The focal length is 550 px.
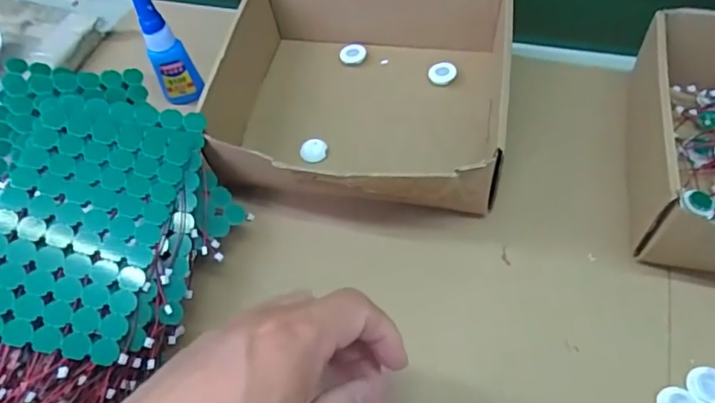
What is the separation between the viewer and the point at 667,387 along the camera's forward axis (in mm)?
321

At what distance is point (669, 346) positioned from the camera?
335 mm

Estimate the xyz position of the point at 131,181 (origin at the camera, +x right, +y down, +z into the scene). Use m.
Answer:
(-0.138, -0.013, 0.339)

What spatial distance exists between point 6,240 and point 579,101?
40.5 cm

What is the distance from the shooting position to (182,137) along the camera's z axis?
36.1cm

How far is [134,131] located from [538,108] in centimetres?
29.4

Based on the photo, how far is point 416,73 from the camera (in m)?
0.47

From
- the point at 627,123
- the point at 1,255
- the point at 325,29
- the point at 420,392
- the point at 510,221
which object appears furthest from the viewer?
the point at 325,29

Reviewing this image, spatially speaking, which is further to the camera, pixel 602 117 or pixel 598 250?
pixel 602 117

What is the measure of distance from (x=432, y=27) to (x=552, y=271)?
245 millimetres

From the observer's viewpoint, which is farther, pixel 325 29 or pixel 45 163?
pixel 325 29

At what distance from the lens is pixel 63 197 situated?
32.4cm

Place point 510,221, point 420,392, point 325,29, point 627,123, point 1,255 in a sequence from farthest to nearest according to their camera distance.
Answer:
point 325,29, point 627,123, point 510,221, point 420,392, point 1,255

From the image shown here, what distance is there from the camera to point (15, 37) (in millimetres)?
511

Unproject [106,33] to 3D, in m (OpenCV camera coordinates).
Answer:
(-0.238, -0.160, 0.525)

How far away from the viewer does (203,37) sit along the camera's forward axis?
0.51 m

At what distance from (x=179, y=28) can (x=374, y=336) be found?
1.177 ft

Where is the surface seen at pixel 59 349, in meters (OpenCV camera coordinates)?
(-0.160, 0.079, 0.296)

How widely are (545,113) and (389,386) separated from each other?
23.7 centimetres

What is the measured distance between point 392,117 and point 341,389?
24.2 cm

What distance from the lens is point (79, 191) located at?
0.33 metres

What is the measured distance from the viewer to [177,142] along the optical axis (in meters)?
0.36

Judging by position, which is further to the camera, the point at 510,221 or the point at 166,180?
the point at 510,221
